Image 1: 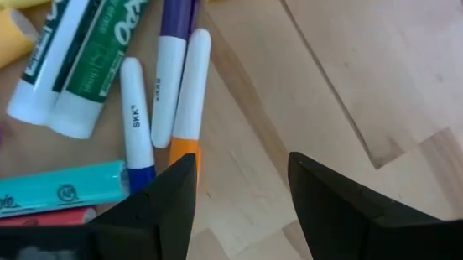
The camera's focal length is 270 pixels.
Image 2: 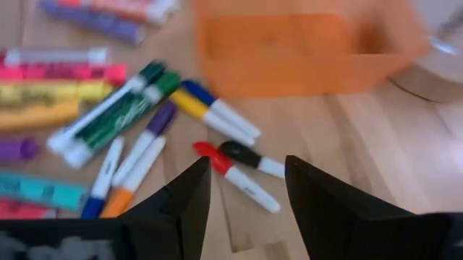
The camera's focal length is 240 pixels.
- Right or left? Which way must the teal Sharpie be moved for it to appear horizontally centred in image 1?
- right
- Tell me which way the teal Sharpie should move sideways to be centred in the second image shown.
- right
